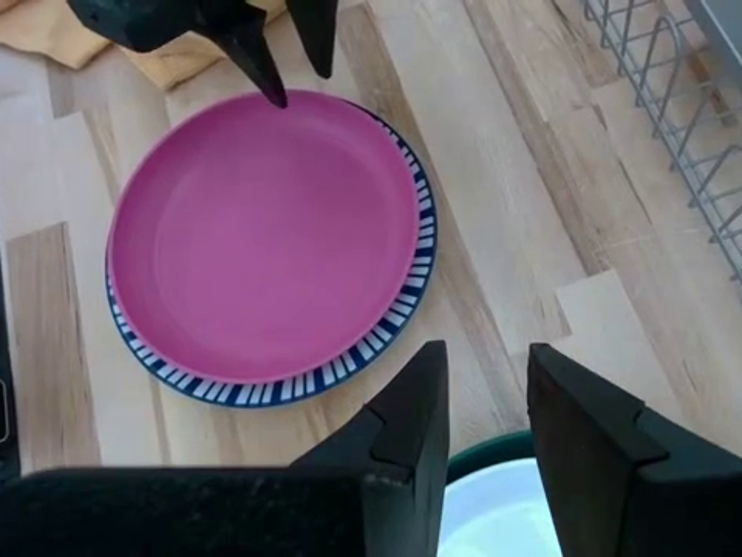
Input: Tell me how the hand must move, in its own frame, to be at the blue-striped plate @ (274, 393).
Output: 11.1 cm left, then 10.8 cm down, then 15.3 cm forward
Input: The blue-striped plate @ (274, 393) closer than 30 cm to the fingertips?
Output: yep
